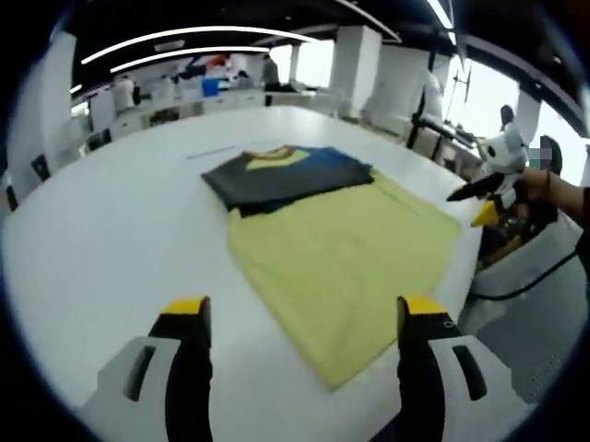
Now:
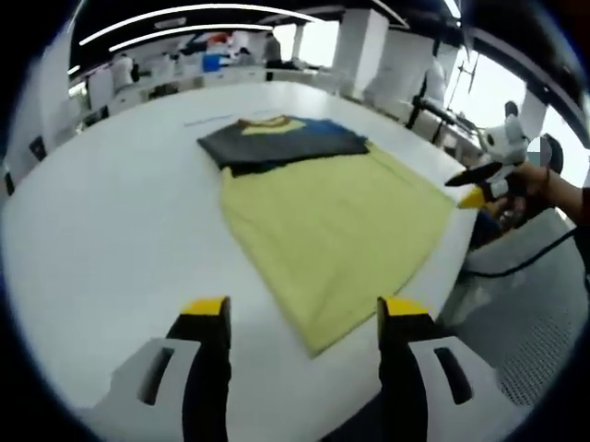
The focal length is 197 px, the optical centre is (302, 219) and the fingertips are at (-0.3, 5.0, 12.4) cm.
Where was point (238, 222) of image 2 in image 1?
[249, 265]
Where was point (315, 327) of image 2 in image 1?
[332, 364]
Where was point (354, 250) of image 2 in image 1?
[364, 289]
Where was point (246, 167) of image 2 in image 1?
[254, 207]
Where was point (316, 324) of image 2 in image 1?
[333, 362]
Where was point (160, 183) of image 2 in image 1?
[167, 223]
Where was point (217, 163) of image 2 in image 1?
[224, 203]
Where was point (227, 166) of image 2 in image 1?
[235, 207]
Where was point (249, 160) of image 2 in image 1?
[257, 200]
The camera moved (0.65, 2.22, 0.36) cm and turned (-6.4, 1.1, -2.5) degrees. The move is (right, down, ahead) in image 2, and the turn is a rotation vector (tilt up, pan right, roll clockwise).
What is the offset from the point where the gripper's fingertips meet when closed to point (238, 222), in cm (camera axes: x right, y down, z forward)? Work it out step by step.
Match in image 1: (249, 265)
Lens distortion: too large to triangulate
Depth ~ 20.4 cm
Right of the camera ~ -6.9 cm
Down from the camera ~ 0.3 cm
From the fingertips = (right, down, depth) - fingertips = (-6.9, 0.3, 20.4) - (-0.3, 5.0, 12.4) = (-6.6, -4.7, 8.0) cm
Between the fingers? no
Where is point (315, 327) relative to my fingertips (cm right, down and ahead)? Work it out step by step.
Match in image 1: (332, 364)
Lens distortion: too large to triangulate
Depth ~ 14.1 cm
Right of the camera ~ 1.1 cm
Down from the camera ~ 8.7 cm
From the fingertips = (right, down, depth) - fingertips = (1.1, 8.7, 14.1) - (-0.3, 5.0, 12.4) = (1.4, 3.7, 1.7) cm
Between the fingers? no
